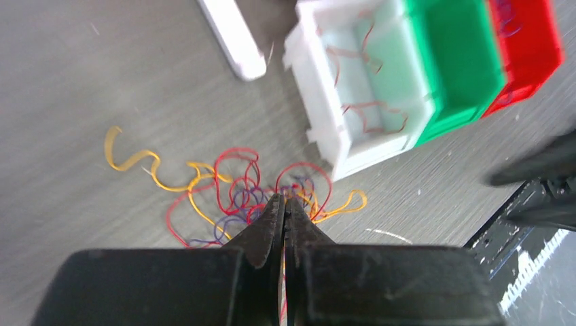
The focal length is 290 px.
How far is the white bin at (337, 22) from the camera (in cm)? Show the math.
Actual size ≈ 13.3 cm
Edge pixels: (301, 96), (420, 57)
Size in the image = √((420 − 301)² + (96 − 57)²) = 125 px
Distance = focal length × actual size / size in the image = 290 × 13.3 / 125 = 30.9 cm
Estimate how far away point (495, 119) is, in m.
0.46
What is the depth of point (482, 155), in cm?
45.0
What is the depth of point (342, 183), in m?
0.37
